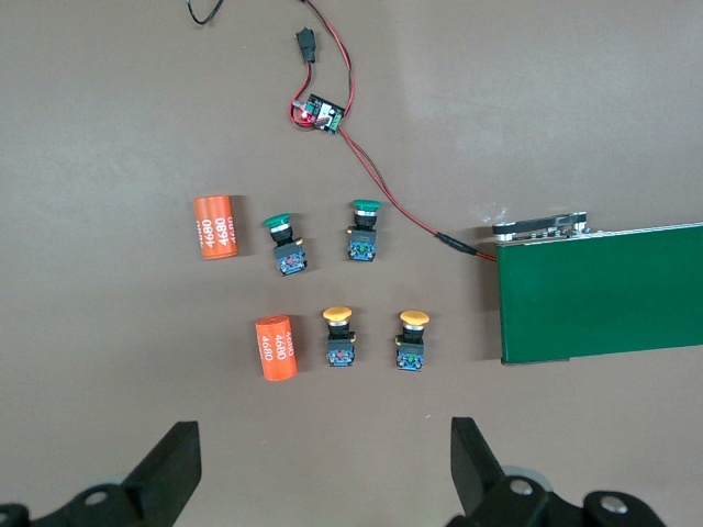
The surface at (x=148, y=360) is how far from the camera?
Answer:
roughly 62.2 centimeters
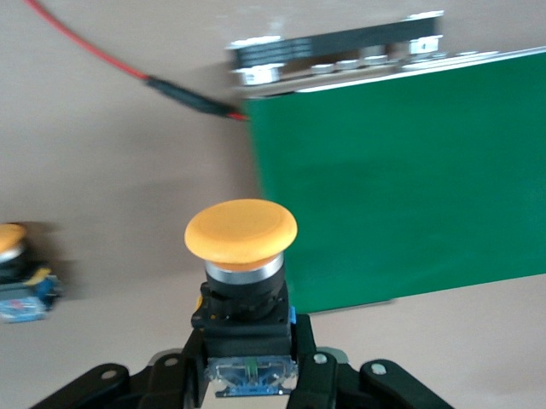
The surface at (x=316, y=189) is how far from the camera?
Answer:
roughly 19.4 centimeters
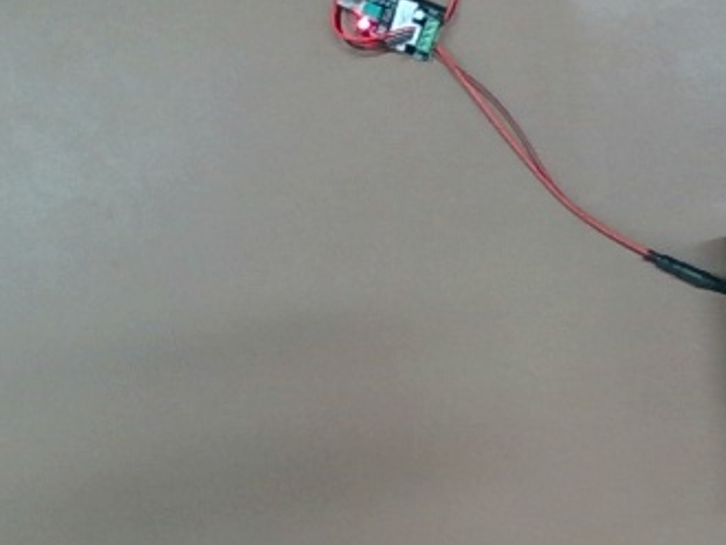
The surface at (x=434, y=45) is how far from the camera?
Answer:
roughly 54.2 centimeters
